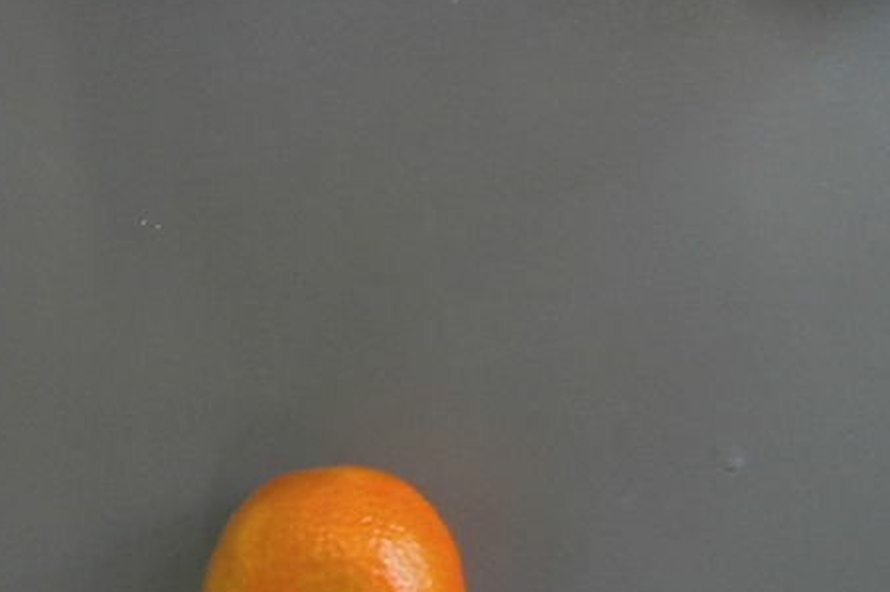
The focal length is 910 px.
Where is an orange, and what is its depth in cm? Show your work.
Location: (332, 583)
Endpoints: (208, 574), (460, 574)
Span in the image = 460 − 208 = 252 px
Physical span ≈ 6.8 cm
Depth = focal length × physical span ÷ span in the image = 910 × 6.8 ÷ 252 = 24.6 cm
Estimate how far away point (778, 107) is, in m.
0.295
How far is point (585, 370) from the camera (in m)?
0.288
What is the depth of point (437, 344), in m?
0.292
